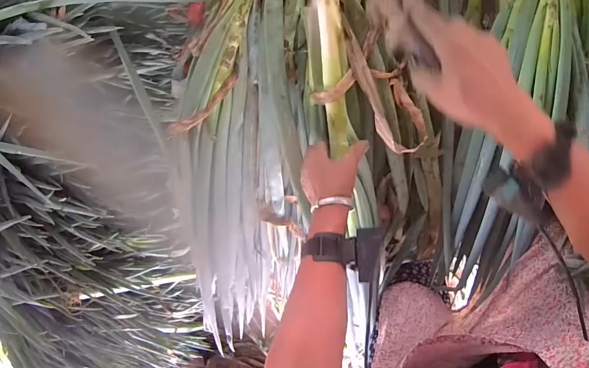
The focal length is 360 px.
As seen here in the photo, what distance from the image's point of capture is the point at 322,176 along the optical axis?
1.498ft

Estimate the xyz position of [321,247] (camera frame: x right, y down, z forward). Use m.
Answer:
(0.031, 0.074, 0.415)

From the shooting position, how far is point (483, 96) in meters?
0.269

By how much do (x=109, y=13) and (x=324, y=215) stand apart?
673mm

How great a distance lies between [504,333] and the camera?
415 millimetres

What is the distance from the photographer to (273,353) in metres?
0.354

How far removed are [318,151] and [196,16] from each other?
1.271ft

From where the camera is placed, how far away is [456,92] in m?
0.281

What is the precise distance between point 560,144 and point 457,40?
5.13 inches

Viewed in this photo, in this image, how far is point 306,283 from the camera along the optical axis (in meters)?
0.395

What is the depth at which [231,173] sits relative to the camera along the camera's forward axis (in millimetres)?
561

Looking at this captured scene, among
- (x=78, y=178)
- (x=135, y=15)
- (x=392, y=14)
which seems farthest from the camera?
(x=78, y=178)

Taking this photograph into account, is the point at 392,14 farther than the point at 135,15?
No

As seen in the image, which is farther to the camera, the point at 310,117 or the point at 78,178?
the point at 78,178

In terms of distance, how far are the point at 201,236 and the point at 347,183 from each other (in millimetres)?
282

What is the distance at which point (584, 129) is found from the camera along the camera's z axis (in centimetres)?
38.7

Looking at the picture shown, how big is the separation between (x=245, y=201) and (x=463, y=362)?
16.36 inches

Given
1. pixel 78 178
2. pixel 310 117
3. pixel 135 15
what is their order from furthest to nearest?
pixel 78 178, pixel 135 15, pixel 310 117

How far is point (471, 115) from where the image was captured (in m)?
0.281

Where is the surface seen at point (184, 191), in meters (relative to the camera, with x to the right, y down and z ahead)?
(-0.178, 0.016, 0.559)

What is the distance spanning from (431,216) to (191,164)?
16.45 inches

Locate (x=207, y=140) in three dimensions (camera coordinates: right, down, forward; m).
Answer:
(-0.130, -0.063, 0.520)

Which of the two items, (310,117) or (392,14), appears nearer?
(392,14)
